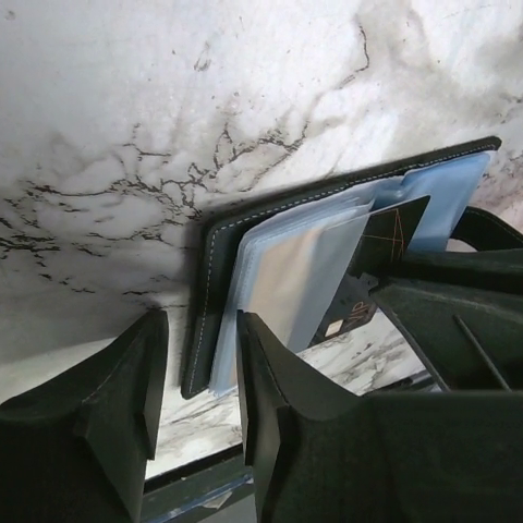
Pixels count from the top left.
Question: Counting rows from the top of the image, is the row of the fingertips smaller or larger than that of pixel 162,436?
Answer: Smaller

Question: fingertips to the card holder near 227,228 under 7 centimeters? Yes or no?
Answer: Yes

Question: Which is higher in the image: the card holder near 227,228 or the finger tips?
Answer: The card holder near 227,228

